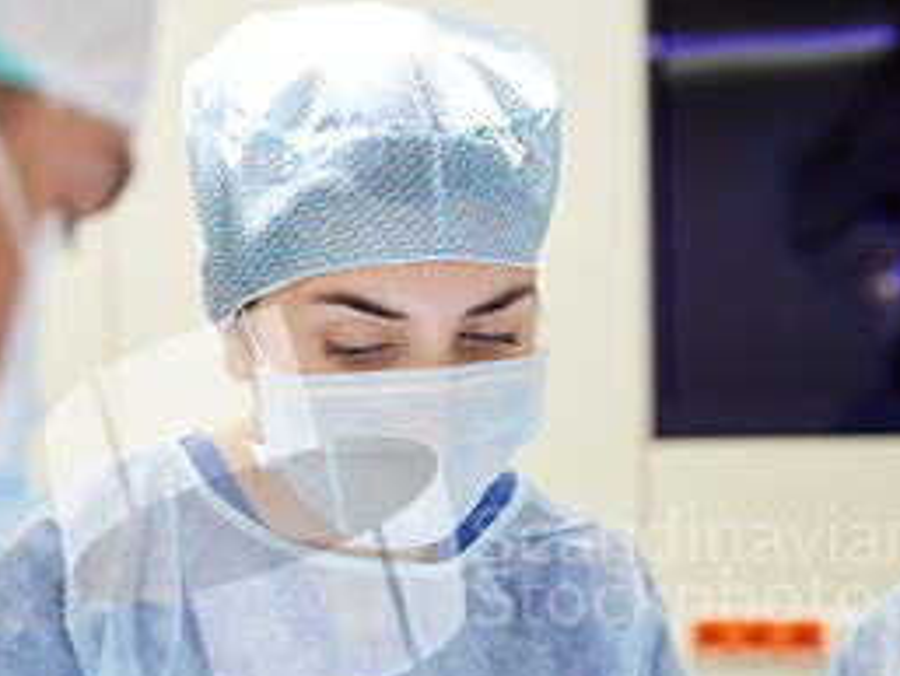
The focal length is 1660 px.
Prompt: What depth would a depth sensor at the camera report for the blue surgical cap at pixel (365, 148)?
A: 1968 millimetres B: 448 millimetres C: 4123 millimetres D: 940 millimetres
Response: D: 940 millimetres

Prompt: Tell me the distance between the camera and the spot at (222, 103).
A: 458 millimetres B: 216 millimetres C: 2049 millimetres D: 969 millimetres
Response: D: 969 millimetres

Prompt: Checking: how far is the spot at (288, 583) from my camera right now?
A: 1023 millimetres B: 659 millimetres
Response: A: 1023 millimetres

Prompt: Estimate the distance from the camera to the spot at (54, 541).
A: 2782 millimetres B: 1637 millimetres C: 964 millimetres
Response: C: 964 millimetres

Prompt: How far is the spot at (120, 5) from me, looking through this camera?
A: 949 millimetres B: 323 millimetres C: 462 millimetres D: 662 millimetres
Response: D: 662 millimetres

